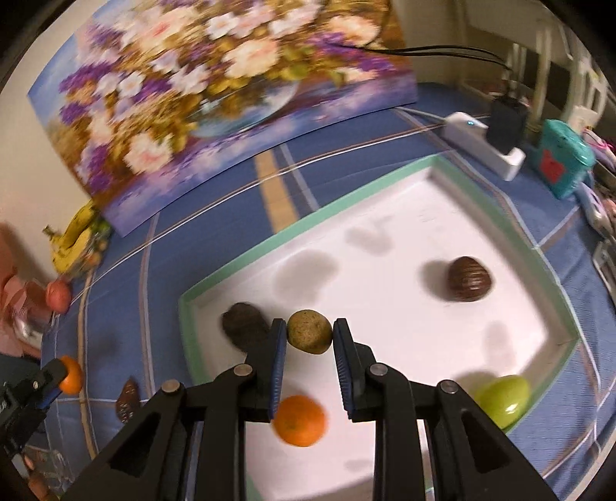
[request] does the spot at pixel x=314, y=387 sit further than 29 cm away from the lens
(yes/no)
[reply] no
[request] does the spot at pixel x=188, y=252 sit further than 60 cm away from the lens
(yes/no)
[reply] no
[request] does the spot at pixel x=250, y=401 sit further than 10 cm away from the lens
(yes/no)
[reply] no
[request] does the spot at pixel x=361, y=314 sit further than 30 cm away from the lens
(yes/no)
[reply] no
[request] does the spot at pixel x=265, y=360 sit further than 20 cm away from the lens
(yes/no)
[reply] no
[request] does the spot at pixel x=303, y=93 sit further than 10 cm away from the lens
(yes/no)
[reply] yes
